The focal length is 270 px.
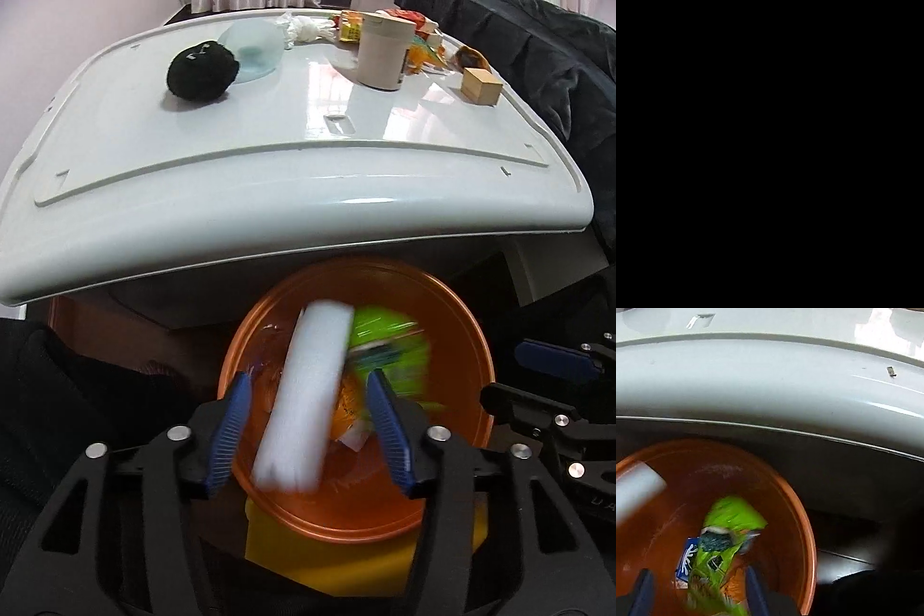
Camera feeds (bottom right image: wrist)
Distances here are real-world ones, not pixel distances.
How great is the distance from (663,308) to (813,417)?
0.626 feet

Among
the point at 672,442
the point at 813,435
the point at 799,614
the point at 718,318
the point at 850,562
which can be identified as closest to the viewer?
the point at 799,614

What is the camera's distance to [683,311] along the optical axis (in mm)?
216

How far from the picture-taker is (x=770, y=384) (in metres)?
0.161

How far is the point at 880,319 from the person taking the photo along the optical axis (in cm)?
20.1

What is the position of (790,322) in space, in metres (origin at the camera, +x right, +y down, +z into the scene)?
(0.022, -0.109, 0.194)

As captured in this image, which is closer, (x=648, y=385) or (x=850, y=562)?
(x=648, y=385)

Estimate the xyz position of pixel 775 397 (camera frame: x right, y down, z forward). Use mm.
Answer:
(4, -38, 158)

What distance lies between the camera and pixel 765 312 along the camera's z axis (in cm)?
20.3

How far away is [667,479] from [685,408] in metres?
0.135

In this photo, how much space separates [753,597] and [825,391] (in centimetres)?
11.9

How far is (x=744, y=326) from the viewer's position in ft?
0.635

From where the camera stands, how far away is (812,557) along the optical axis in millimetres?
195

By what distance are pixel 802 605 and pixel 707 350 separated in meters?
0.198

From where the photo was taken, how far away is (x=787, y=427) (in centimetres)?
16.3

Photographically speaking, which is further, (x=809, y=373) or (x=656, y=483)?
(x=656, y=483)

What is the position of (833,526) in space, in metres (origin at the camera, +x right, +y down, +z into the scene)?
(0.120, 0.112, 0.480)

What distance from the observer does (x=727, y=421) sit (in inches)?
6.61

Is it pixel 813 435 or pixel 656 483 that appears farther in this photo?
pixel 656 483

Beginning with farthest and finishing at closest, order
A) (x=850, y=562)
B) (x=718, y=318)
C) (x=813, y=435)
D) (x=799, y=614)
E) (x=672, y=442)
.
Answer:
(x=850, y=562) > (x=672, y=442) > (x=718, y=318) > (x=813, y=435) > (x=799, y=614)

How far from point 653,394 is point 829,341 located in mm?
129

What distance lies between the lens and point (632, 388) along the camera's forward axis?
0.554 ft
